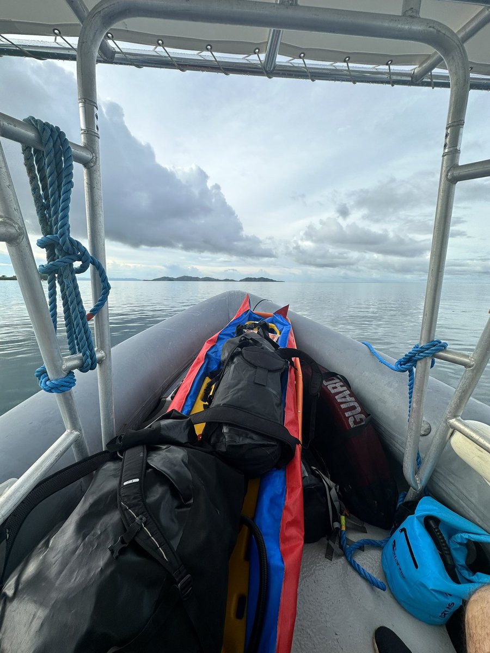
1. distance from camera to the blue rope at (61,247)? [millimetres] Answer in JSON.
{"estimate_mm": 621}
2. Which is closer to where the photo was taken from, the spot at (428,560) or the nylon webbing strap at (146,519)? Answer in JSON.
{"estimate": "nylon webbing strap at (146,519)"}
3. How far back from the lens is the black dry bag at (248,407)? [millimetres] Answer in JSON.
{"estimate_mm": 1067}
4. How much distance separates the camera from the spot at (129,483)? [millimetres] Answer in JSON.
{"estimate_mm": 685}
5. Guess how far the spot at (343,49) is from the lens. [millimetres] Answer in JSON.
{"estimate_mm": 1046}
